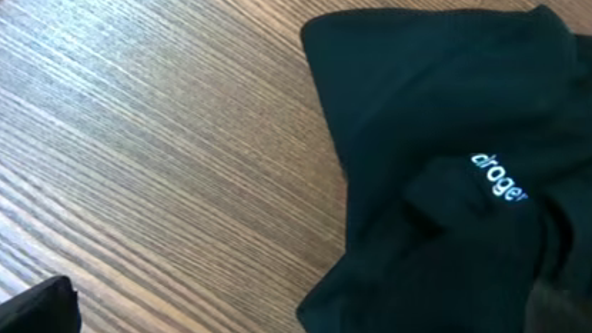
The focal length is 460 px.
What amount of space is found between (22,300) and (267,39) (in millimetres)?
175

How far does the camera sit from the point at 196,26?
0.225 metres

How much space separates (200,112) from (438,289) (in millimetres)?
143

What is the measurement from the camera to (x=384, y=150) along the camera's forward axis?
224 millimetres

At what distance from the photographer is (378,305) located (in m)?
0.223

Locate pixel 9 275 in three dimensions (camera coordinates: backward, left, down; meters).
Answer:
(-0.216, 0.131, 0.049)

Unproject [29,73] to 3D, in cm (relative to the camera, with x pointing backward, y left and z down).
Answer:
(-21.5, 12.4, -4.3)

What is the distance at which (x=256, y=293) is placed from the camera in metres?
0.232

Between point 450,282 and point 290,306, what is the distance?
0.258 ft

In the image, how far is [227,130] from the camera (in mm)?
229

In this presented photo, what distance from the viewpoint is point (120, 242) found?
0.223 meters

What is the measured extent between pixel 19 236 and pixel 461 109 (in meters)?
0.215

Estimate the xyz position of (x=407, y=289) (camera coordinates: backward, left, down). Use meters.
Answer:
(-0.223, -0.053, 0.058)

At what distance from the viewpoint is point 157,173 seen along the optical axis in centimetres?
22.5

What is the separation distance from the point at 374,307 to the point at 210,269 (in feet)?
0.265

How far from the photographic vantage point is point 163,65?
224 mm

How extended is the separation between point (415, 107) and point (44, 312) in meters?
0.177

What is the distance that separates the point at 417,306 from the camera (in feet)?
0.732
